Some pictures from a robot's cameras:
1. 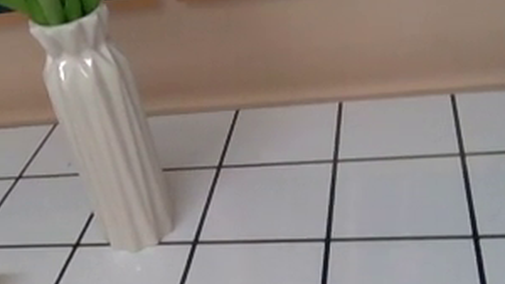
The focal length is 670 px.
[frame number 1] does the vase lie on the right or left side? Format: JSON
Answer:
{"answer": "left"}
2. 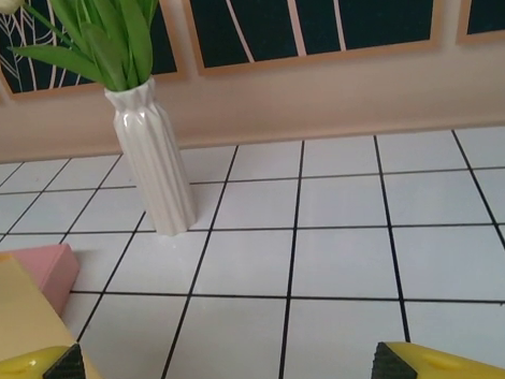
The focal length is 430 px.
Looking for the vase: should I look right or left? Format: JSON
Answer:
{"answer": "left"}
